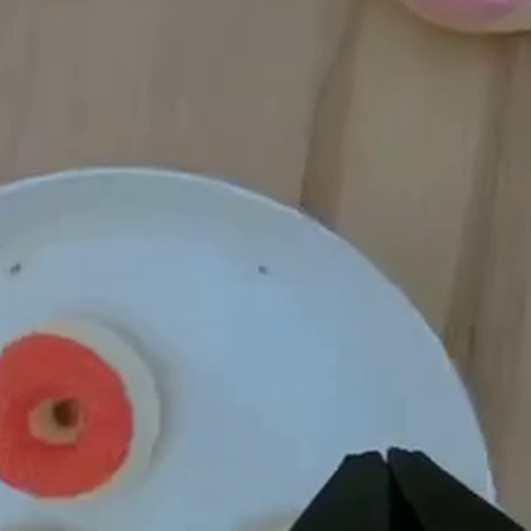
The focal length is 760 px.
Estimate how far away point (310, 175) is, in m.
0.22
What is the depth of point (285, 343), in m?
0.21
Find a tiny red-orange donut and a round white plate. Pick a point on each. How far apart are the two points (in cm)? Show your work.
Tiny red-orange donut: at (54, 411), depth ≈ 19.9 cm
Round white plate: at (308, 378), depth ≈ 21.1 cm
Offset in the image plane ≈ 6.7 cm
Depth offset = 21.1 - 19.9 = 1.2 cm
Total distance = √(offset in the image plane² + depth offset²) = √(6.7² + 1.2²) = 6.8 cm
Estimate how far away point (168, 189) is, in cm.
20.1
